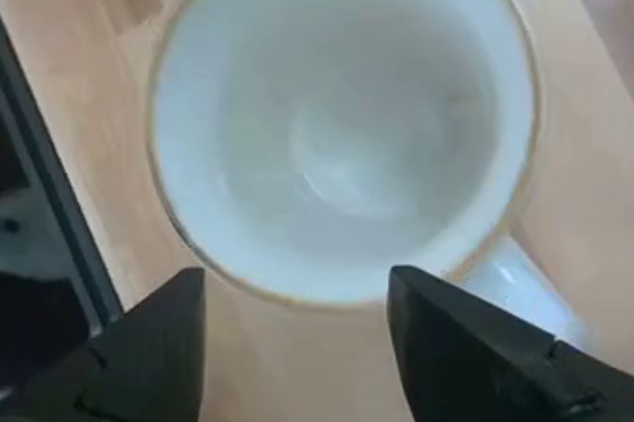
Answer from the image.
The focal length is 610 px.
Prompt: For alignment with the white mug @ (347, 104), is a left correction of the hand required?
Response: No

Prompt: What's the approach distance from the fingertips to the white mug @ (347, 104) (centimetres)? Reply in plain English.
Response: Still 16 cm.

